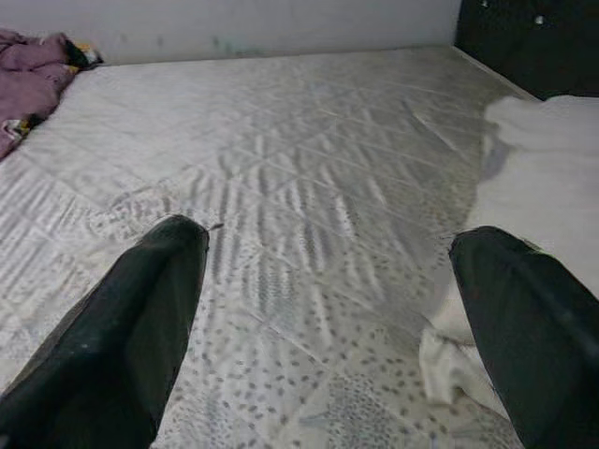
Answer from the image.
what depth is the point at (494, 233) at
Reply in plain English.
That's 3.6 in.

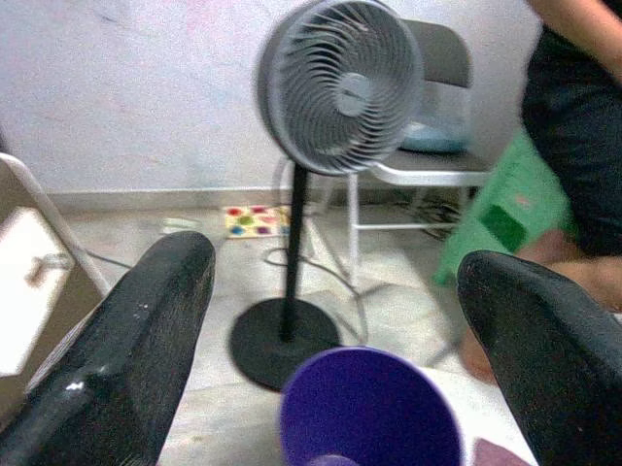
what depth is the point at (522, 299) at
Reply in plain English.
That's 3.0 in.

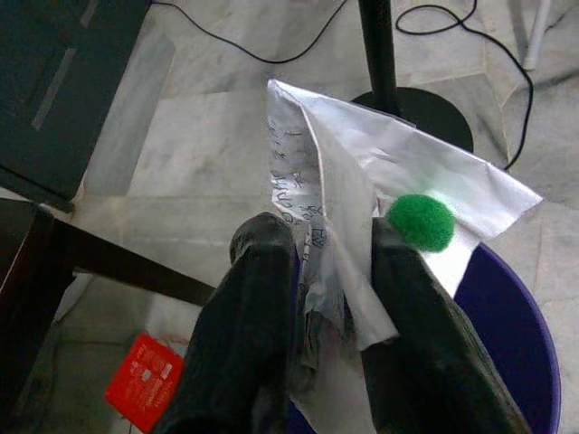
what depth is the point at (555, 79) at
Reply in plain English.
That's 26.6 in.

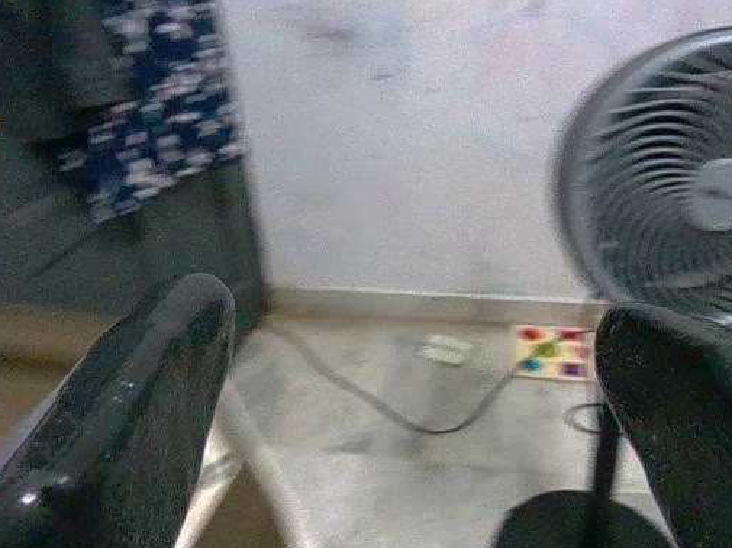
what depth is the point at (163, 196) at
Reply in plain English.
That's 43.5 in.

